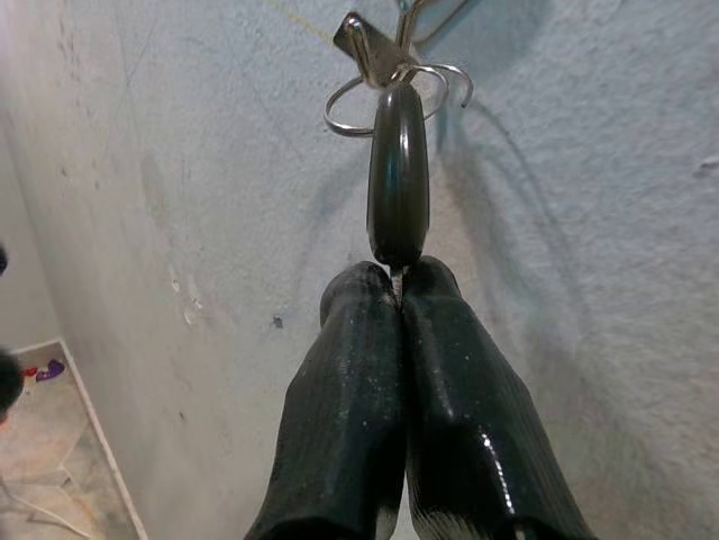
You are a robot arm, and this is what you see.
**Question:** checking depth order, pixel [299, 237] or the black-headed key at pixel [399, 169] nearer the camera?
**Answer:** black-headed key at pixel [399, 169]

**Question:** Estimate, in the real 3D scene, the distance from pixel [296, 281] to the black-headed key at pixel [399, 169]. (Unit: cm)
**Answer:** 11.4

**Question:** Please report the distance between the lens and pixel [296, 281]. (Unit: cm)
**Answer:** 19.1

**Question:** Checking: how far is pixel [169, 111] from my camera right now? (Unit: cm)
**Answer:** 26.4

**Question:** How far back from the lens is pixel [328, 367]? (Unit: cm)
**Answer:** 6.5

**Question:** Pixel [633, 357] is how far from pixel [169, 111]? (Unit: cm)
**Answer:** 26.2

